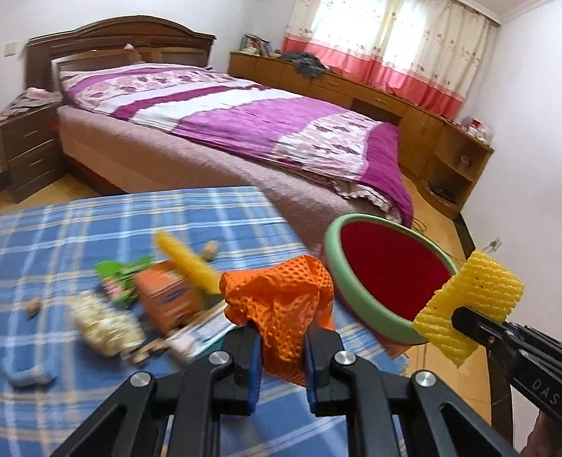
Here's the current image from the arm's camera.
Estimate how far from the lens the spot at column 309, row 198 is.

The depth is 761mm.

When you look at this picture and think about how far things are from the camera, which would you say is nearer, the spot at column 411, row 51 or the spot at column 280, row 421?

The spot at column 280, row 421, I think.

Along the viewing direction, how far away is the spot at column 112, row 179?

1055mm from the camera.

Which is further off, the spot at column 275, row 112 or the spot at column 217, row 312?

My answer is the spot at column 275, row 112.

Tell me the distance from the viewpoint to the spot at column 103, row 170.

The spot at column 103, row 170 sits about 1059mm away.

